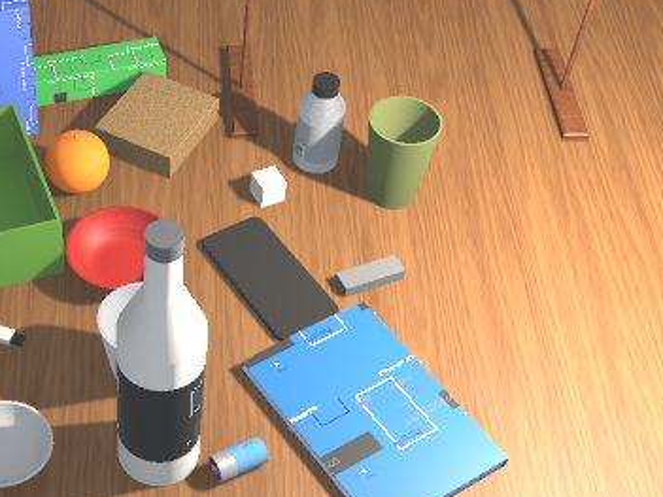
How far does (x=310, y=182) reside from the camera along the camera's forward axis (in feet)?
4.643

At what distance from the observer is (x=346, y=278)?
4.284 feet

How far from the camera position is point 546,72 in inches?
61.90

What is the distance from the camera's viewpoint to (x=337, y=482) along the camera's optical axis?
114.8 centimetres

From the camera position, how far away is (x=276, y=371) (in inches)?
47.84

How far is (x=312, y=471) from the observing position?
1.160m

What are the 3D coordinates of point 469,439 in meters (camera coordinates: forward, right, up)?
(1.190, 0.128, -0.180)

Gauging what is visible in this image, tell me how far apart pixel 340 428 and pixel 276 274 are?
0.657 feet

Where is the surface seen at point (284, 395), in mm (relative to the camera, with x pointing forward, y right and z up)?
(1197, -45, -142)

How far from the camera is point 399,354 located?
49.14 inches

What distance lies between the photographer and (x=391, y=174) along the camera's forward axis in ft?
4.441

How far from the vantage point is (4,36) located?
1.302 metres

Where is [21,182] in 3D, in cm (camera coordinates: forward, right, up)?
(135.9, -34.4, 7.4)
